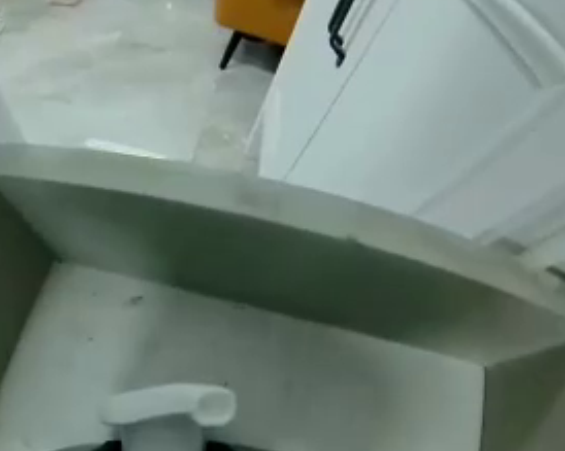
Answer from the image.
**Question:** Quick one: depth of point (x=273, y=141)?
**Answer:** 61.6 centimetres.

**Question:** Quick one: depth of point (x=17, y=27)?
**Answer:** 94.2 centimetres.

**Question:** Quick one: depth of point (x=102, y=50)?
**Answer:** 97.3 centimetres.

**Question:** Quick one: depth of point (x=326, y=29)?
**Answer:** 43.1 centimetres.

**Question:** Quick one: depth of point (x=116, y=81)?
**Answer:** 90.4 centimetres.

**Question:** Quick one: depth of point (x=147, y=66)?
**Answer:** 98.5 centimetres.

